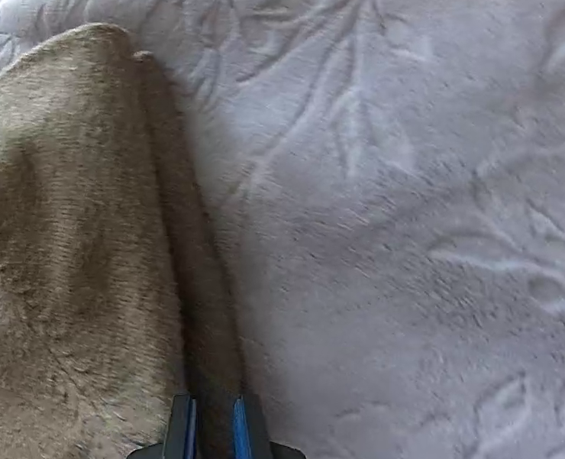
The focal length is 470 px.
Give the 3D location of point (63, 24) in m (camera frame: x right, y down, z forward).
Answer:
(-0.111, -0.114, 0.216)

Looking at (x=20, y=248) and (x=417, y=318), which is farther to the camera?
(x=20, y=248)

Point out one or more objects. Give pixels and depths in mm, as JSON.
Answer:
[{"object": "garment", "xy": [53, 291], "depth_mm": 154}]

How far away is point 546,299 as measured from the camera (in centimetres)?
11.1

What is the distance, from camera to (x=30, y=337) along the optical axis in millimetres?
159

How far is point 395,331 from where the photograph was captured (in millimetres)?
132

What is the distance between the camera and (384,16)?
0.14 meters

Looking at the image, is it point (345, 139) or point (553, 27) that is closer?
point (553, 27)

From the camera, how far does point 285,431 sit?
0.14m

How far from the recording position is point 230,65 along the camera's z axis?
165 mm

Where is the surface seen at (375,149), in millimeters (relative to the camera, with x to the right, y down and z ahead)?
(29, -25, 142)

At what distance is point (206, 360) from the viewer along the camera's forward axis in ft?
0.49

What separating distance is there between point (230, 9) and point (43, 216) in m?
0.11

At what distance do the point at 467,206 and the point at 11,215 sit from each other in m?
0.17

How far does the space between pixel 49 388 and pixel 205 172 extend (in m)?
0.10

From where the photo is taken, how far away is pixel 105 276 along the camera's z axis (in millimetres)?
148

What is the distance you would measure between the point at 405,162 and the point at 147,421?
0.11 meters
